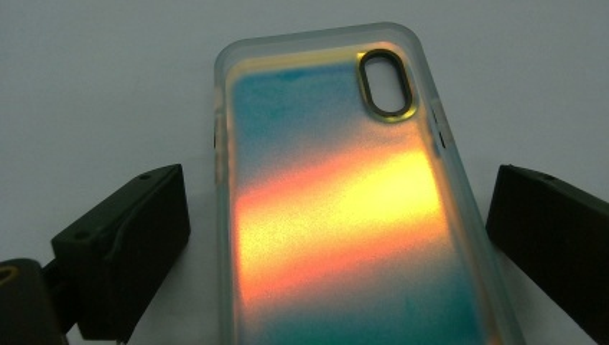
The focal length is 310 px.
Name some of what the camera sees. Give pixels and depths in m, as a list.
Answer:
- iridescent phone case (345,194): 0.101 m

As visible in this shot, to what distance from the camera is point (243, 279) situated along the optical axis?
0.299ft

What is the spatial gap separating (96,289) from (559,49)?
0.172 meters

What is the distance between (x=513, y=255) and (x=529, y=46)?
9.5 cm

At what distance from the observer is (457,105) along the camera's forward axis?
115 mm

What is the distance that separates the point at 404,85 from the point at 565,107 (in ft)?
0.194

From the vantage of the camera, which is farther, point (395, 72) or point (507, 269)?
point (395, 72)

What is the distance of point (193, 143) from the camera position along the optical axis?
112mm

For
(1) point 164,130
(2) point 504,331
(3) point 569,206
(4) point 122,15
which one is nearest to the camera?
(3) point 569,206

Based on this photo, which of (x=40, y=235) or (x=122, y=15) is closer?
(x=40, y=235)

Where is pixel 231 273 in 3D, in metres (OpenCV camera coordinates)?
(-0.021, 0.030, 0.092)

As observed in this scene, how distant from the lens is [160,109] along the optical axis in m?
0.118

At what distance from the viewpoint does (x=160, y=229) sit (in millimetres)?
73

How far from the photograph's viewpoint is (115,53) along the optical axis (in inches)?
5.11

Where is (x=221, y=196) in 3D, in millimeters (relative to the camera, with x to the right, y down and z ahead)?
(-27, 8, 101)

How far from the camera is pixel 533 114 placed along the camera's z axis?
113 millimetres

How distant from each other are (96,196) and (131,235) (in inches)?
2.11

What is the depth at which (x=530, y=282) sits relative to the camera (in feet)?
0.275
